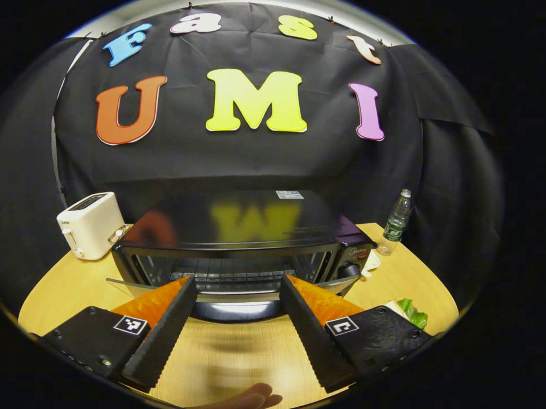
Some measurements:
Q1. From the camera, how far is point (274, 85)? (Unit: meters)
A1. Point (274, 85) sits about 0.478 m away.

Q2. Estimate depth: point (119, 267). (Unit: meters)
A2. Depth: 0.146 m.

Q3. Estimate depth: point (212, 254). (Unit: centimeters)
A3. Somewhere near 15.8 cm.

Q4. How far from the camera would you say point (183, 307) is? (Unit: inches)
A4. It's 3.7 in away.

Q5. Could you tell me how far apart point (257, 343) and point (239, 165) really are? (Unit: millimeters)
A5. Somewhere around 502 mm.

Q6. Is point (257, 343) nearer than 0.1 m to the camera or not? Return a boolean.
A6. False

